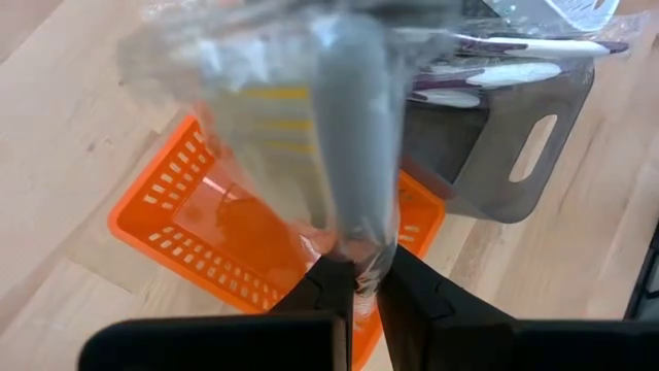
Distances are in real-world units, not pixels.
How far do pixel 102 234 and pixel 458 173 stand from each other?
0.26 meters

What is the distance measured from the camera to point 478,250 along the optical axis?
0.27 meters

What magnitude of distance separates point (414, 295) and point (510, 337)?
31 millimetres

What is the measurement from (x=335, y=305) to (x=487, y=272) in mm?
253

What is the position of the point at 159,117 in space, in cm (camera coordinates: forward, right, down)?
(21.6, -11.3, -4.6)

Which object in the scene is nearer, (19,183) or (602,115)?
(19,183)

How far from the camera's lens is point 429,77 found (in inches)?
8.86

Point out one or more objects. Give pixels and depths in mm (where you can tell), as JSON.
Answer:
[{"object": "orange tray", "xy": [181, 223], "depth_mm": 212}, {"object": "clear wrapper", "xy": [354, 155]}, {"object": "wrapped toothbrush", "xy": [362, 257], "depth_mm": 89}]

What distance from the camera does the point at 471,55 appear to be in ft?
0.69

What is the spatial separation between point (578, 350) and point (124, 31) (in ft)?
0.88

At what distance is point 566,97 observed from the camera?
22.1 cm

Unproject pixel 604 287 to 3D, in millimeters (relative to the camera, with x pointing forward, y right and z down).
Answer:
(309, 256, 92)

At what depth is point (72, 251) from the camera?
0.646 ft

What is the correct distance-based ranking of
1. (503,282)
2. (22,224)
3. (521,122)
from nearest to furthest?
(22,224), (521,122), (503,282)

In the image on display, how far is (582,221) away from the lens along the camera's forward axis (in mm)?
307

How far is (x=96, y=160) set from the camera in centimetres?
20.4

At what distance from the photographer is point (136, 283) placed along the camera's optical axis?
0.20 meters

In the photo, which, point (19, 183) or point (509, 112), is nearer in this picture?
point (19, 183)
